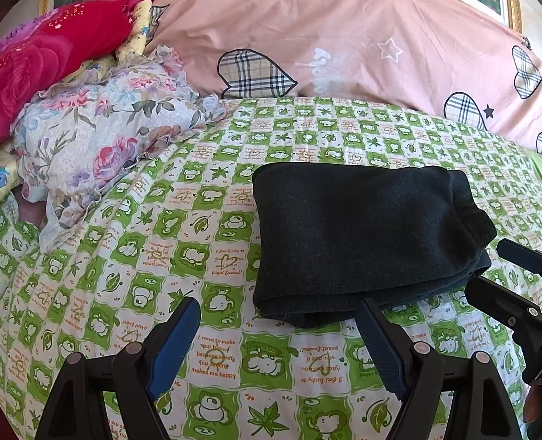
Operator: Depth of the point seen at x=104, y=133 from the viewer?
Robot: 289 mm
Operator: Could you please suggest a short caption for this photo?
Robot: Folded dark garment on a bed
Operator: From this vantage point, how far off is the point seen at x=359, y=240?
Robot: 161 mm
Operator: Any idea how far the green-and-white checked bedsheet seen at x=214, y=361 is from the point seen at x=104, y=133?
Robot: 364 mm
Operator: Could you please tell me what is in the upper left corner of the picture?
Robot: It is a pile of bedding or pillows, with a red piece above a pale floral one.
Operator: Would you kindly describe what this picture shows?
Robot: A folded piece of black fabric lies on a green-and-white patterned bedsheet, with colourful bedding to the left, a pink patterned cloth behind, and black gripper parts at the edges of the view.
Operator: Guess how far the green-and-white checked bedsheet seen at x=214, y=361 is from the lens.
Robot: 147 mm
